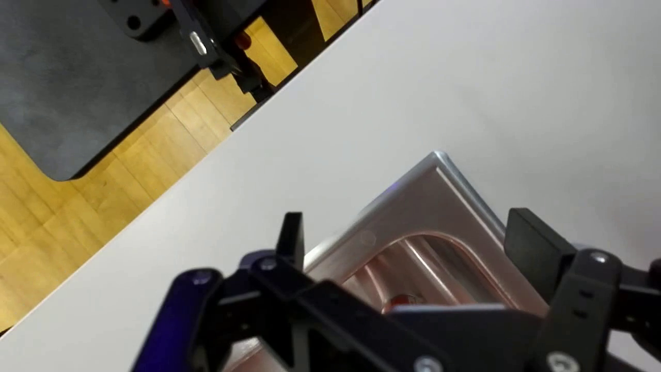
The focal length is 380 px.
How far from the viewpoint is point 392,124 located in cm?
28.7

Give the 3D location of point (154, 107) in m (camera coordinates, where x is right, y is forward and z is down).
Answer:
(-0.162, 0.340, -0.072)

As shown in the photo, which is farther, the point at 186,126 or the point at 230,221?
the point at 186,126

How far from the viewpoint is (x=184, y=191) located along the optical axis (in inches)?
11.89

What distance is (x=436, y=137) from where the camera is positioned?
286mm

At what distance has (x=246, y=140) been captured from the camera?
29.5cm

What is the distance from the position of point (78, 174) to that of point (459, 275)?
1.137 feet

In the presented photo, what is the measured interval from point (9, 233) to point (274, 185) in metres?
1.684

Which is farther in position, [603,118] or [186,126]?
[186,126]

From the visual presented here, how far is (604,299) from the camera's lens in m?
0.092

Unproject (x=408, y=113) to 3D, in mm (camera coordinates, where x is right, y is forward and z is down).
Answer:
(56, 286, -55)

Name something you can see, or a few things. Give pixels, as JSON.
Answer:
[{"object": "can", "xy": [400, 301]}]

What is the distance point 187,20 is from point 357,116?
158 millimetres

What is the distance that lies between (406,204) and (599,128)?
150mm

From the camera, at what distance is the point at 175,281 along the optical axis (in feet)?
0.354

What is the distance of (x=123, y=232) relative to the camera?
308 millimetres

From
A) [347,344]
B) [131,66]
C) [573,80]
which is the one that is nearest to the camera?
[347,344]

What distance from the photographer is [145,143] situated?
1.481m
